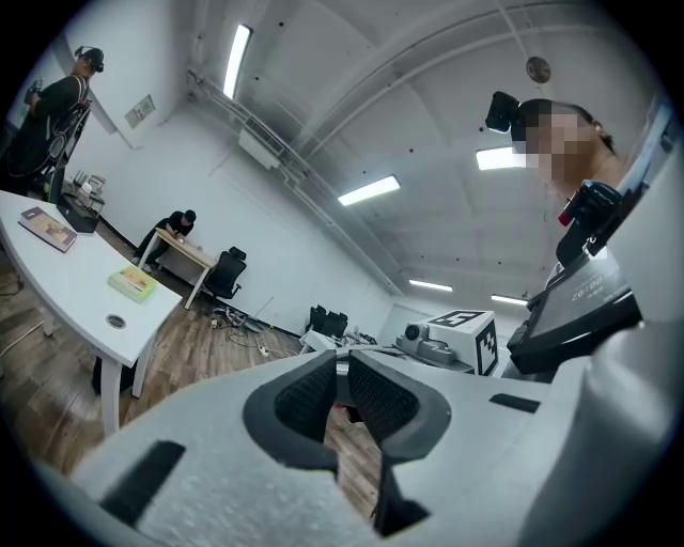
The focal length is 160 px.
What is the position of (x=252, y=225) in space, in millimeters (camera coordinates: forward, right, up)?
(3000, -1816, 959)

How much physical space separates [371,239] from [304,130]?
3282mm

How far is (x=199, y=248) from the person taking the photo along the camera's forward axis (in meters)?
2.368

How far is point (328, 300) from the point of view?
4331mm

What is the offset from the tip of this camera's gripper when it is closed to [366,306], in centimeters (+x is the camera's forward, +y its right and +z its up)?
(510.6, 81.0, -105.8)

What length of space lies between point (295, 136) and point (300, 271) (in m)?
2.903

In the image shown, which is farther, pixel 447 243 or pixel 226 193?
pixel 447 243

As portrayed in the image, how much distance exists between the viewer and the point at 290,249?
3.555 metres

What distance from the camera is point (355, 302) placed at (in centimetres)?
491.7

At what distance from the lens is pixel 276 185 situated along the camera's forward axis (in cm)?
315.2

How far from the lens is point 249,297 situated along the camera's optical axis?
3127mm

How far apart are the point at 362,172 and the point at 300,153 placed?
1.371 meters

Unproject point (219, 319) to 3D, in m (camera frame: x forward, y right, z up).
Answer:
(2.192, -1.969, -0.771)

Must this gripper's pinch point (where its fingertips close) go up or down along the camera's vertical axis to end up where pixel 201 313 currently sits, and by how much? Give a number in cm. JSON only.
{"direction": "down", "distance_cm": 57.1}

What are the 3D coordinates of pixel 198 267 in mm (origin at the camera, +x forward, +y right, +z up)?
(2465, -2711, 94)

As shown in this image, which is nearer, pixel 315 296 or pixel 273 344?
pixel 273 344

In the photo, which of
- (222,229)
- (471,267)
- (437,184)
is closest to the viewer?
(437,184)

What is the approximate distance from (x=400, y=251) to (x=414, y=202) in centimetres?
223.5

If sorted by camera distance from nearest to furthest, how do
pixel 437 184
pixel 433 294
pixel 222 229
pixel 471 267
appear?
1. pixel 437 184
2. pixel 222 229
3. pixel 471 267
4. pixel 433 294

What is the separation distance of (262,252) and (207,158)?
2.273 metres

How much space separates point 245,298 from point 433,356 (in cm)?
364.0

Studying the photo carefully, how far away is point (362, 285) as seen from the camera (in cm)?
503.1

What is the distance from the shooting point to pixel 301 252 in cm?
373.1

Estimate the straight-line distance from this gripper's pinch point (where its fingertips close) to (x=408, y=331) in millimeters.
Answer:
96

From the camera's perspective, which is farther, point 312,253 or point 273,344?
point 312,253

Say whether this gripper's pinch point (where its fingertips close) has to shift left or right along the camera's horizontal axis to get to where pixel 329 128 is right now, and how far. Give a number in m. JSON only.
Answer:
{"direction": "left", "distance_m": 0.198}

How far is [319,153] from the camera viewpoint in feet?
9.267
